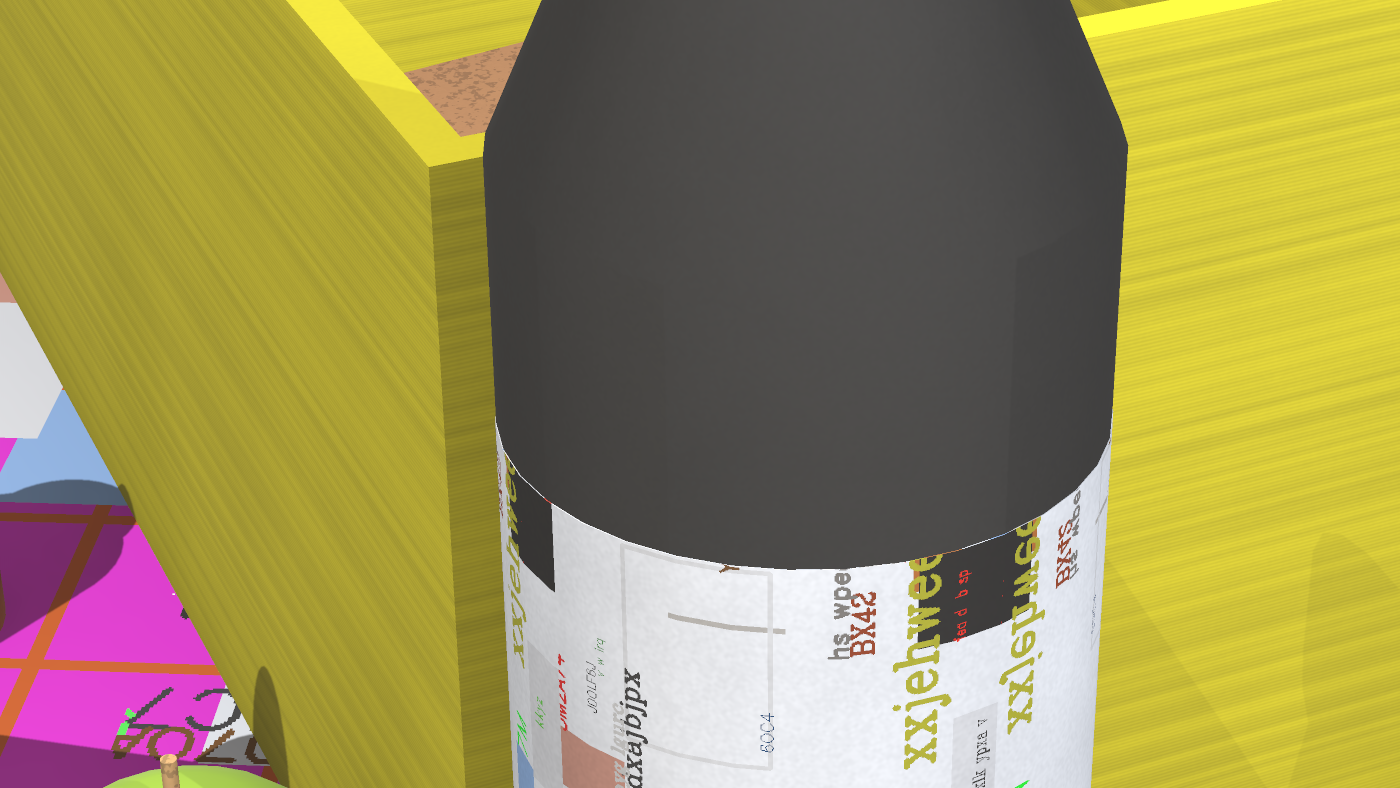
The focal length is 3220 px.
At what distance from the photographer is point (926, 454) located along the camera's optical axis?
36.0cm

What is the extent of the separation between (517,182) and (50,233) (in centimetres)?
33.9

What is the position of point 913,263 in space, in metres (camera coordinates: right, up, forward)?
(0.023, 0.014, 0.348)

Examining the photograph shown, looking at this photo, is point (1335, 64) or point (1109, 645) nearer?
point (1335, 64)

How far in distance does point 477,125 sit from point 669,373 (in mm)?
418

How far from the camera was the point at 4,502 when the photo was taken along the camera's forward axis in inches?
26.26

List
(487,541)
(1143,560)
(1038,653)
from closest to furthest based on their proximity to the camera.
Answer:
(1038,653)
(487,541)
(1143,560)

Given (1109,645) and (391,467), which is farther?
(1109,645)

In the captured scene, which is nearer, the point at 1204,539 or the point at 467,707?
the point at 467,707

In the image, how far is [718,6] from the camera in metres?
0.345

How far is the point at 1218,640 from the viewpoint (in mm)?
509

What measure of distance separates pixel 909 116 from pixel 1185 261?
0.133m

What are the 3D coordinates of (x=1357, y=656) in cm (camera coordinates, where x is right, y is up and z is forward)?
(10.7, -4.3, 52.3)

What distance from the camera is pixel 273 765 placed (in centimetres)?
58.3

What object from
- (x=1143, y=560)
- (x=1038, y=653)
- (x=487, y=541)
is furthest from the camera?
(x=1143, y=560)

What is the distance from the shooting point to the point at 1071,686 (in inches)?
15.54

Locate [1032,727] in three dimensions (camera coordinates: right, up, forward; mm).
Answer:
(40, -40, 389)

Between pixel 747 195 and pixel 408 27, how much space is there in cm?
48.8

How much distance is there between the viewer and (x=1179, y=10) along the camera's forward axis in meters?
0.453

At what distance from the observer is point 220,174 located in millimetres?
522

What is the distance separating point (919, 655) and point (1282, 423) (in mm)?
138

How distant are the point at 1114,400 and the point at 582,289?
14.1cm

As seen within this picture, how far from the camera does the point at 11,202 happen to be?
2.365ft
